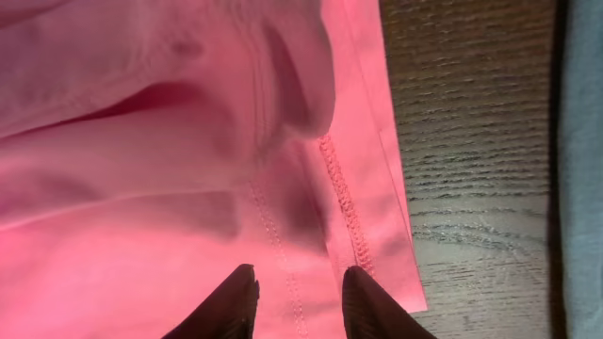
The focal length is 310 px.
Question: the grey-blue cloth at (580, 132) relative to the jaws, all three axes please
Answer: Right by 84 millimeters, up by 43 millimeters, forward by 16 millimeters

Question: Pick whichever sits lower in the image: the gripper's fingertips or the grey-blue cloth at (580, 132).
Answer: The gripper's fingertips

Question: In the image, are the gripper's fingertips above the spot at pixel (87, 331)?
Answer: Yes

